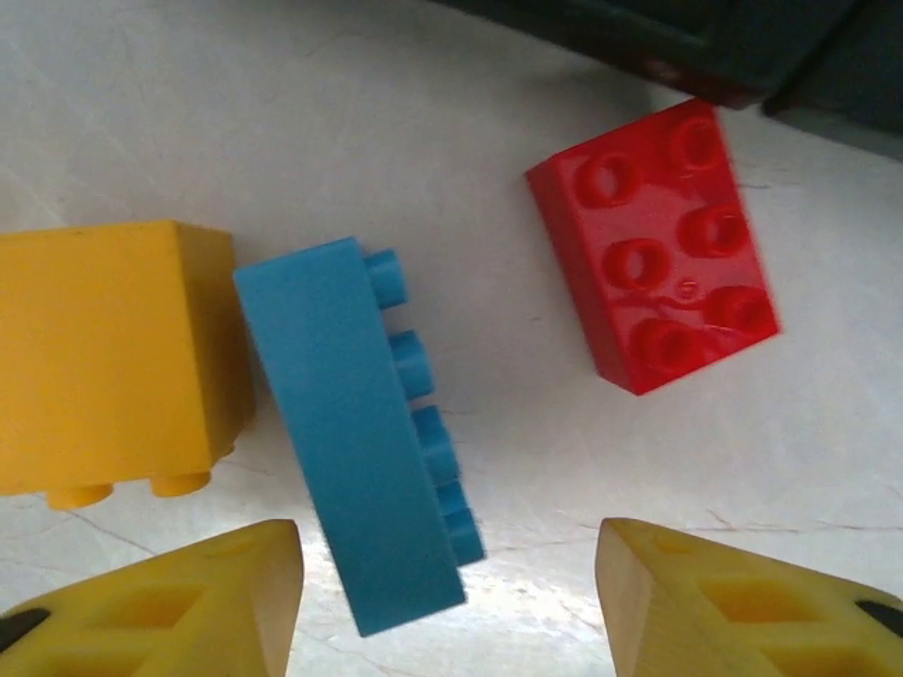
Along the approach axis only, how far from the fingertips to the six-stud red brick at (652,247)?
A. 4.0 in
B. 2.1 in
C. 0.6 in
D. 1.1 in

D

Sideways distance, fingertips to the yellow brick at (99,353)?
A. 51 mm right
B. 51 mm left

B

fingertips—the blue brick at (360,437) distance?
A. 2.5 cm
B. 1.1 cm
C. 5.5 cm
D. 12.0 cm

A

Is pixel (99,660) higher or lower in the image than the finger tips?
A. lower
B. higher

A

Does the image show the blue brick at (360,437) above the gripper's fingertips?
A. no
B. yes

B

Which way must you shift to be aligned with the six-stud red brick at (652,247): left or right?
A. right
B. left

A

